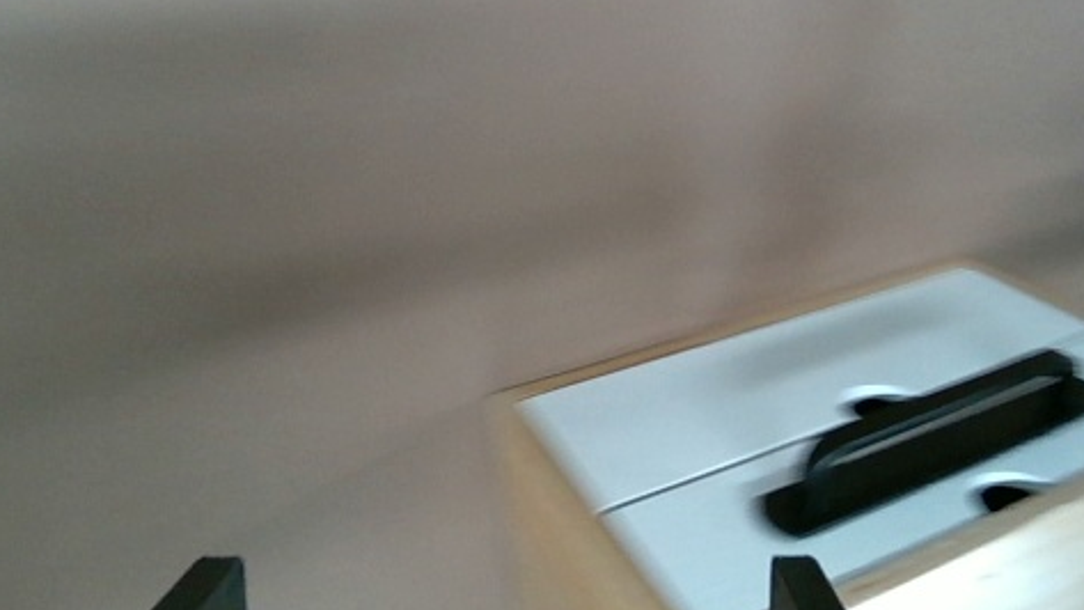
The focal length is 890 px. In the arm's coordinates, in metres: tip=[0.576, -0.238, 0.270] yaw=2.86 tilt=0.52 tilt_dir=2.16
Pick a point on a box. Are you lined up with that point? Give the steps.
Box: pixel (1071, 597)
Going straight down, the gripper lands at: (295, 160)
Offset right in the picture ≈ 0.284 m
Offset up in the picture ≈ -0.191 m
Picture right, in the arm's axes = (cos(yaw), sin(yaw)) = (cos(2.86), sin(2.86)) = (-0.961, 0.278)
Picture up, in the arm's axes = (-sin(yaw), cos(yaw)) = (-0.278, -0.961)
Move = offset right × picture right + offset up × picture up = 0.284 × (-0.961, 0.278) + (-0.191) × (-0.278, -0.961) = (-0.220, 0.263) m
Target = tip + move = (0.576, -0.238) + (-0.220, 0.263) = (0.356, 0.025) m
Length of the move = √((-0.220)² + 0.263²) = 0.343 m
Lined up (within 0.02 m)? 0.343 ≥ 0.02, so no
